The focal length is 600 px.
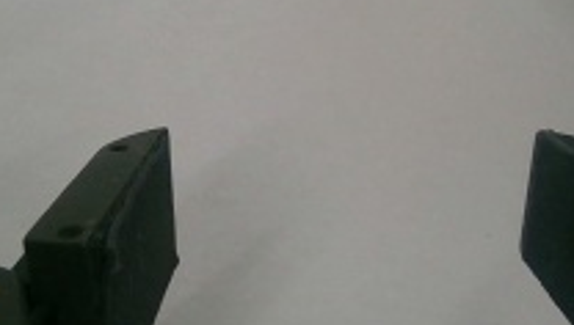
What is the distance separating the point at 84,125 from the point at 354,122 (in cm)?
8.6

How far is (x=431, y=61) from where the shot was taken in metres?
0.23

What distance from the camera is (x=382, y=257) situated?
7.01 inches

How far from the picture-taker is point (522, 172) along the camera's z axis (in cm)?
21.6

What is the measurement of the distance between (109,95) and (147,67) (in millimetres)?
16

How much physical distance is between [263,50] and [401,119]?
53 millimetres

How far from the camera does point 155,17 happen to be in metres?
0.19

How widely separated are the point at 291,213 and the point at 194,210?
2.8 centimetres

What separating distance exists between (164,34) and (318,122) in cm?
5.7

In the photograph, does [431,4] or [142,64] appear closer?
[142,64]

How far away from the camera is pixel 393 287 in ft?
0.57

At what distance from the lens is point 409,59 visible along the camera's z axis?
8.86 inches

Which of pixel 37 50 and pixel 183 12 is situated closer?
pixel 37 50

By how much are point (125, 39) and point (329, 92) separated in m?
0.07

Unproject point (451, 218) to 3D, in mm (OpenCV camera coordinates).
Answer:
(53, 18, 194)

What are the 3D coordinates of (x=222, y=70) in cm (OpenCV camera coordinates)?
(-2.1, -3.0, 19.3)

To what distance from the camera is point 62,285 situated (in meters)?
0.07

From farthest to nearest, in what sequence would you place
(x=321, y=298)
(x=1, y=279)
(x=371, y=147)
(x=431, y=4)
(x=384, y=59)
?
(x=431, y=4), (x=384, y=59), (x=371, y=147), (x=321, y=298), (x=1, y=279)

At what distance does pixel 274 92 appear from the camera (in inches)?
7.69

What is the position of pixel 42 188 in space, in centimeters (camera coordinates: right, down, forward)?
(-6.3, 0.7, 15.4)

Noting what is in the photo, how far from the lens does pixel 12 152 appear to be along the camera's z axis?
6.15 inches

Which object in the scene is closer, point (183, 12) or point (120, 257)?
point (120, 257)

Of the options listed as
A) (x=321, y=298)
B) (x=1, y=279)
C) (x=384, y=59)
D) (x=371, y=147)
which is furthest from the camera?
(x=384, y=59)
